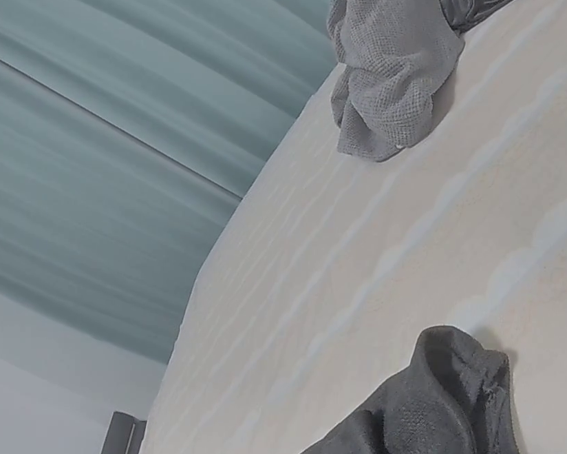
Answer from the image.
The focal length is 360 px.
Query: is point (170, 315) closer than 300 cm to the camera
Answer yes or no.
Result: Yes
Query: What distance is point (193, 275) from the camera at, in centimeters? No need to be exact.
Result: 204 cm
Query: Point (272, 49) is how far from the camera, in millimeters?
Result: 1390 mm
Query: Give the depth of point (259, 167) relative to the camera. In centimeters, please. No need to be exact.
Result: 166 cm
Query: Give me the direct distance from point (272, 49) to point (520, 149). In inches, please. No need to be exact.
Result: 55 in
